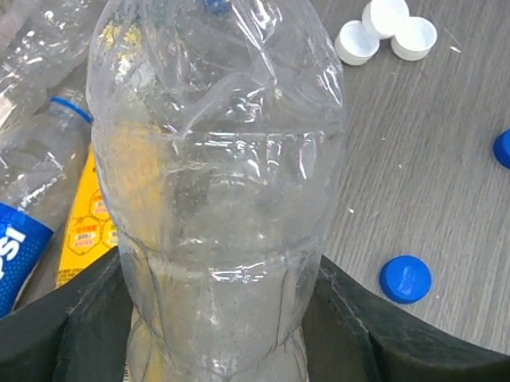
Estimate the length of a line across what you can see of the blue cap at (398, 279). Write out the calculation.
True size: about 3.1 cm
Endpoints: (379, 279), (430, 279)
Apparent size = 430 - 379 = 51 px
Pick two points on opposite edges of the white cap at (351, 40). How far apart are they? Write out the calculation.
True size: about 3.1 cm
Endpoints: (340, 29), (368, 59)
Apparent size = sqrt((368 - 340)^2 + (59 - 29)^2) = 41 px
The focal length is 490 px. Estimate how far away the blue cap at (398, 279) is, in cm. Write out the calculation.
Depth = focal length * true size / apparent size = 490 * 3.1 / 51 = 29.8 cm
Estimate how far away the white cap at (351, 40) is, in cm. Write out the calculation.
Depth = focal length * true size / apparent size = 490 * 3.1 / 41 = 37.0 cm
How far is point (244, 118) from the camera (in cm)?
9.2
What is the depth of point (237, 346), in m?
0.106
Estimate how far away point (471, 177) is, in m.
0.343
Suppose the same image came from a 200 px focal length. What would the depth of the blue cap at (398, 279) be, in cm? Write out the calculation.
Depth = focal length * true size / apparent size = 200 * 3.1 / 51 = 12.2 cm
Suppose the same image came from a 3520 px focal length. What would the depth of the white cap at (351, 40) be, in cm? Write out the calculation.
Depth = focal length * true size / apparent size = 3520 * 3.1 / 41 = 266.1 cm
